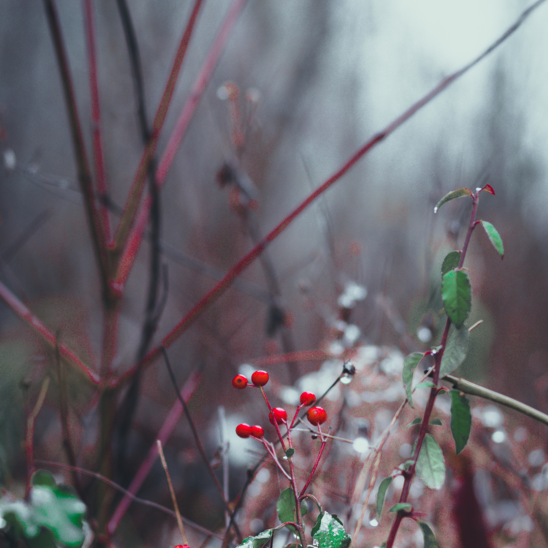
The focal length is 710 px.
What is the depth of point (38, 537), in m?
0.233
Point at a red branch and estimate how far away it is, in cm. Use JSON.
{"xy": [340, 175], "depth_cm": 43.0}
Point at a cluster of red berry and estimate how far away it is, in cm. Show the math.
Pixel: (276, 413)
Opposite edges: (234, 388), (327, 417)
Span in pixels = sqrt((327 - 234)^2 + (417 - 388)^2) = 97 px
Real span: about 4.3 cm
Depth = focal length * real span / span in pixels = 710 * 4.3 / 97 = 31.5 cm
